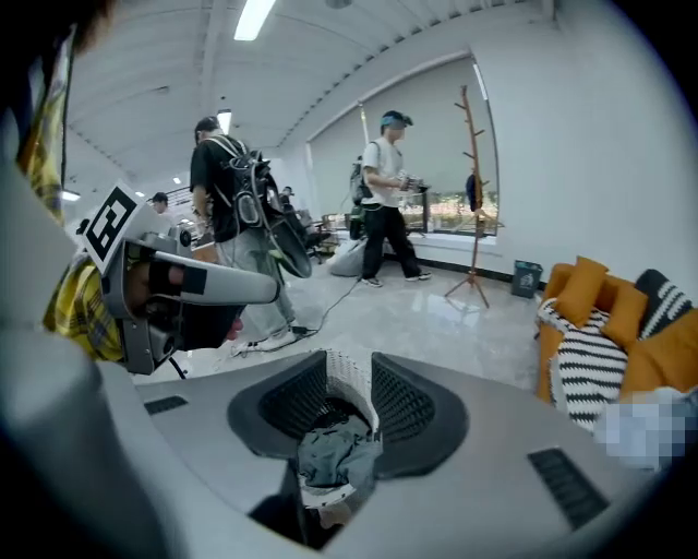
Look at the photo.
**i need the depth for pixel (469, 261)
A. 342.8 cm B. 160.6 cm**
B. 160.6 cm

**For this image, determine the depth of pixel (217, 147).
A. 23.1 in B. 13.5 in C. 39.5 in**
A. 23.1 in

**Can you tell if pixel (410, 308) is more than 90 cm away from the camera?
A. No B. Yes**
B. Yes

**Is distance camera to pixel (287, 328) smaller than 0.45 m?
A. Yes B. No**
B. No

